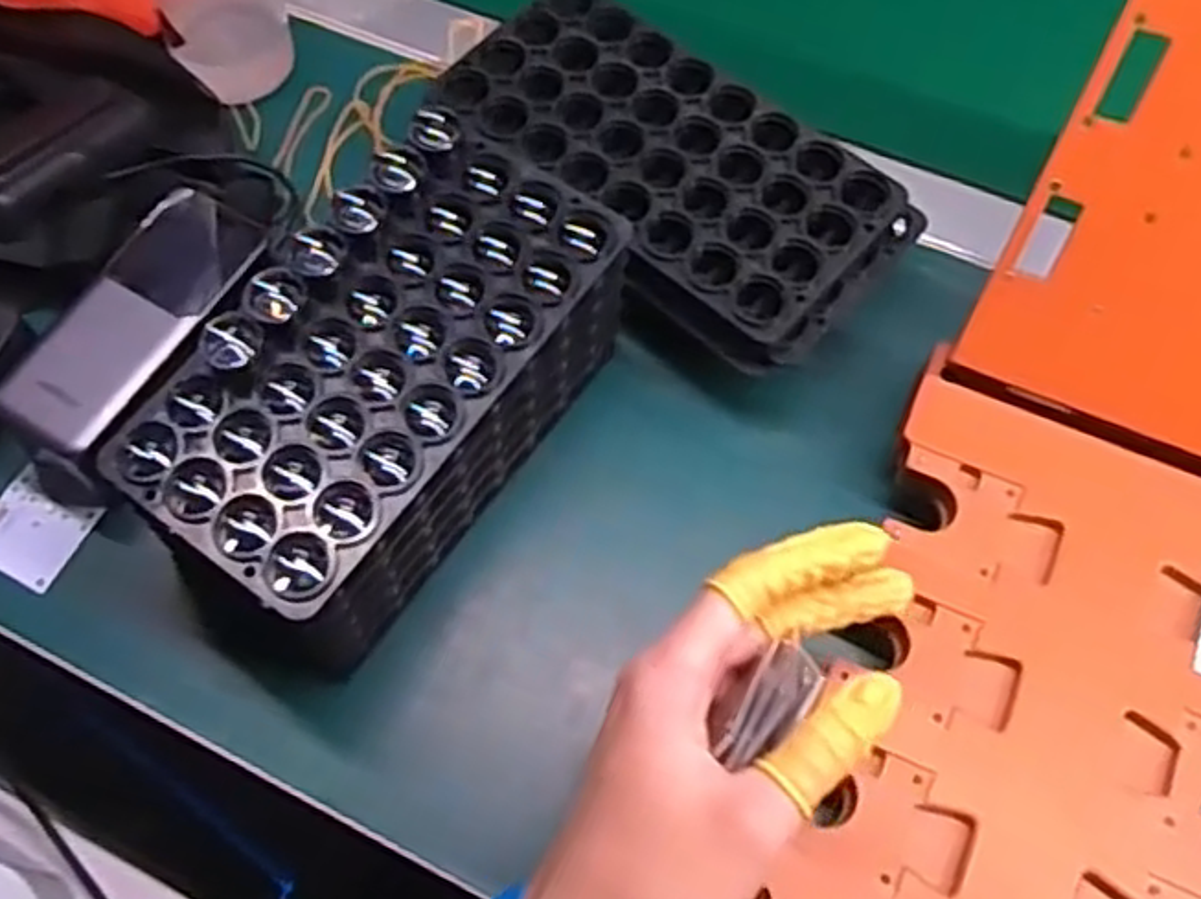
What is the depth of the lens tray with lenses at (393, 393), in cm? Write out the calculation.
Edges: (570, 187), (209, 621)
Actual size ≈ 22.7 cm
Apparent size = sqrt((570 - 209)^2 + (621 - 187)^2) = 565 px
Focal length ≈ 1090 px
Distance = focal length * actual size / apparent size = 1090 * 22.7 / 565 = 43.8 cm
